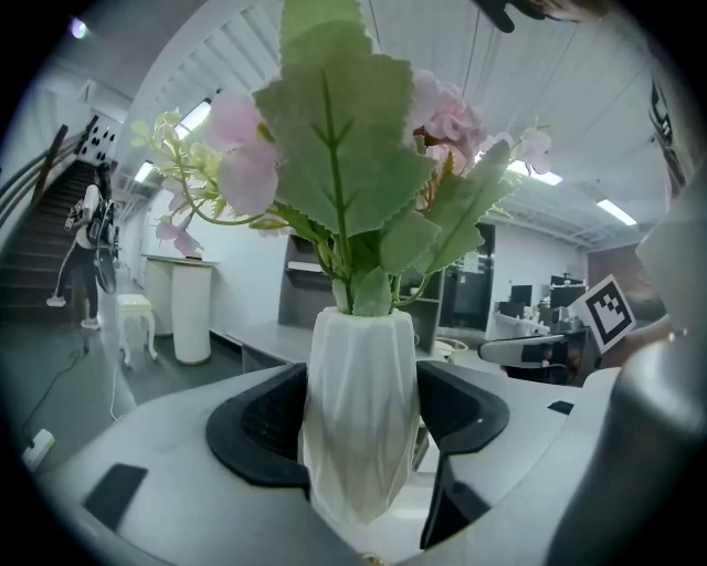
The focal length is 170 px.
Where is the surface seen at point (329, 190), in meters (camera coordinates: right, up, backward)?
(-0.011, 0.040, -0.067)

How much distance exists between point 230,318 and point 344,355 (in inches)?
66.32

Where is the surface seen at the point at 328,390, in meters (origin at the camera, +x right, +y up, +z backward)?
(-0.015, -0.059, -0.081)

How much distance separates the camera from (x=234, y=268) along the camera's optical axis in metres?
1.280

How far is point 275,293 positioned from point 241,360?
70.7 cm

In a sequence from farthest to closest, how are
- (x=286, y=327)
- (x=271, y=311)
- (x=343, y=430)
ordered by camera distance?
1. (x=271, y=311)
2. (x=286, y=327)
3. (x=343, y=430)

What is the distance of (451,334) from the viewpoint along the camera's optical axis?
317.1 centimetres

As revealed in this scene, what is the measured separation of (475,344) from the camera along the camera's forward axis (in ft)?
9.572

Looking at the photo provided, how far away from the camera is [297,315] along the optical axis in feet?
3.566

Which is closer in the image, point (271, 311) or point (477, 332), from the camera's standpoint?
point (271, 311)

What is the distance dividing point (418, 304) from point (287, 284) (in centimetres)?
81.0

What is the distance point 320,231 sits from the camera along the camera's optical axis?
88 millimetres

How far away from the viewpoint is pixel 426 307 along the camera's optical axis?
0.860 metres

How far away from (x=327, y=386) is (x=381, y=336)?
41 mm

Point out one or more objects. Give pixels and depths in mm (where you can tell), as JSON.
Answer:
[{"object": "flowers", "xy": [443, 116]}, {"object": "white faceted vase", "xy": [360, 425], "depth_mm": 75}]

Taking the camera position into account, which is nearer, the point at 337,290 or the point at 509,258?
the point at 337,290

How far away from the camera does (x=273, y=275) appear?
3.863 ft

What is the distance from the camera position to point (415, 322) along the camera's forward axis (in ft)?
3.047
